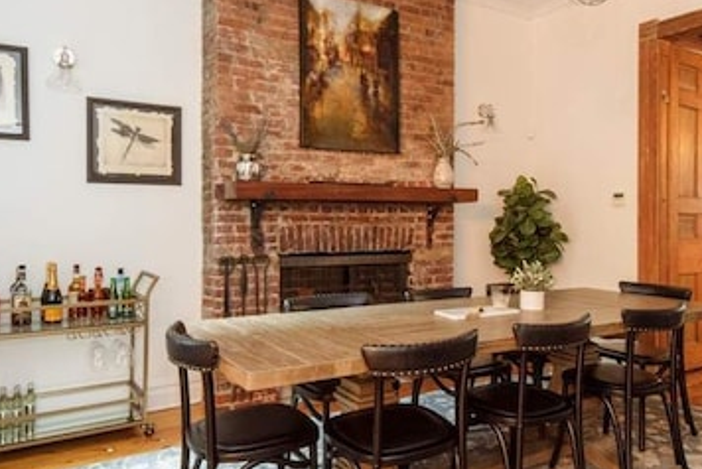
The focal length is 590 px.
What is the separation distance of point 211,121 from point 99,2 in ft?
3.17

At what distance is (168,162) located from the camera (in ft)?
13.3

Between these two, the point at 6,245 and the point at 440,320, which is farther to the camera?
the point at 6,245

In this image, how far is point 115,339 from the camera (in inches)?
153

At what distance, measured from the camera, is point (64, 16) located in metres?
3.75

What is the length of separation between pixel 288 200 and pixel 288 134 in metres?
0.48

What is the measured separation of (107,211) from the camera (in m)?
3.88

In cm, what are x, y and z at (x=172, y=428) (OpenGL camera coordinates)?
(-105, -117, -370)

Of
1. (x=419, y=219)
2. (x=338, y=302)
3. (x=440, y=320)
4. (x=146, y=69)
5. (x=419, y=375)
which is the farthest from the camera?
(x=419, y=219)

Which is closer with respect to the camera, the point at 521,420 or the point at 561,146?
the point at 521,420

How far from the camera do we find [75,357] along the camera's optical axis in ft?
12.4

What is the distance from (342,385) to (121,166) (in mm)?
2298

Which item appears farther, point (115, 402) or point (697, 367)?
point (697, 367)

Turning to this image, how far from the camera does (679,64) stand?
175 inches

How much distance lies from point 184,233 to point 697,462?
3348 millimetres

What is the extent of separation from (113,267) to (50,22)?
1.52 metres

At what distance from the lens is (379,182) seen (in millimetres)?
4630

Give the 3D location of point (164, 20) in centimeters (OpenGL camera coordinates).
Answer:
(-122, 142, -404)

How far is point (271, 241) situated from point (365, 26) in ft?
5.94

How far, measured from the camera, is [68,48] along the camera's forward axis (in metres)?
3.73

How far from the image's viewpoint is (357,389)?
233 centimetres

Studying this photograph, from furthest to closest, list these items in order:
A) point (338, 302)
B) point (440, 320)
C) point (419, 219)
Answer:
point (419, 219)
point (338, 302)
point (440, 320)

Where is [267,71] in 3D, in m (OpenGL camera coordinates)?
(-0.56, 1.13, -4.15)
